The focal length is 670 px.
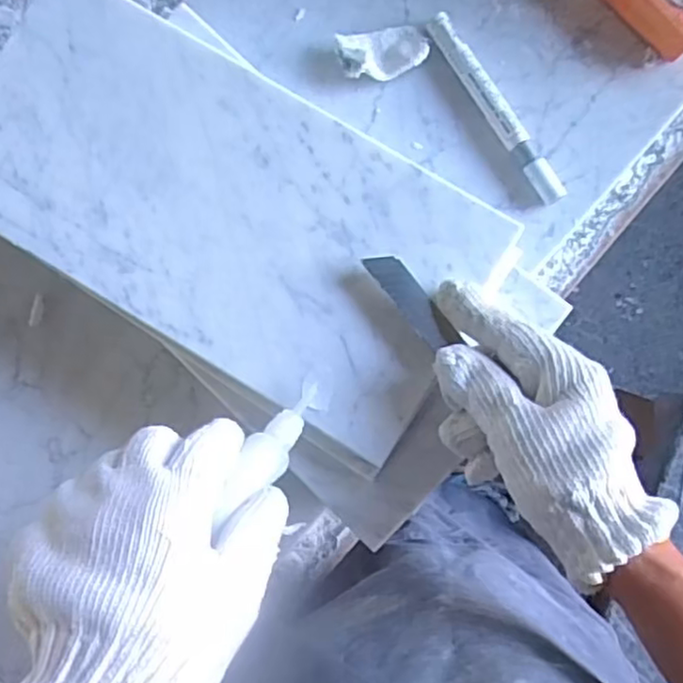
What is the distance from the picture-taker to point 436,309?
353 millimetres

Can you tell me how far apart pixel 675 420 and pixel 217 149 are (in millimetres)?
490

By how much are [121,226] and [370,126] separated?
181 mm

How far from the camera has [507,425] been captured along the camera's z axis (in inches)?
12.15

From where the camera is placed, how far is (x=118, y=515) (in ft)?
0.86

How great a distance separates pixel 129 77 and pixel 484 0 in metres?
0.24

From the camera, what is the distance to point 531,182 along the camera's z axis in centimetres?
43.6

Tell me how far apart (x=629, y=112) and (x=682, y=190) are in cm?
94.5

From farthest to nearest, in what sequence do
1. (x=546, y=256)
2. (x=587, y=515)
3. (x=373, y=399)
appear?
(x=546, y=256) > (x=373, y=399) > (x=587, y=515)

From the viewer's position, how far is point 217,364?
1.199 ft

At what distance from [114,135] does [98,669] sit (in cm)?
27.2

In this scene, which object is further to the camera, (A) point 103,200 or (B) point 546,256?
(B) point 546,256

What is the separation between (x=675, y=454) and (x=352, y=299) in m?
0.39

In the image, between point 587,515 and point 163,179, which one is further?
point 163,179

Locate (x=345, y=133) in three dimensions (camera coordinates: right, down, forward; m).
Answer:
(0.002, -0.116, 0.370)

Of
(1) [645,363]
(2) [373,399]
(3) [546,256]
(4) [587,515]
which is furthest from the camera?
(1) [645,363]

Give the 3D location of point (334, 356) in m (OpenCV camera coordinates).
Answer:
(-0.004, 0.008, 0.362)

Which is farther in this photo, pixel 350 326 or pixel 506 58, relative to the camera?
pixel 506 58

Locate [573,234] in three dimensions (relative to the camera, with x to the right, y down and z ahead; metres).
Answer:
(0.156, -0.072, 0.448)

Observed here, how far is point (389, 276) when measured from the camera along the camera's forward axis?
35.4cm

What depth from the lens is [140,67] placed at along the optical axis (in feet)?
1.24

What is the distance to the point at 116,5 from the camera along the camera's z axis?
0.38 m

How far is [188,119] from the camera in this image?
37.2cm
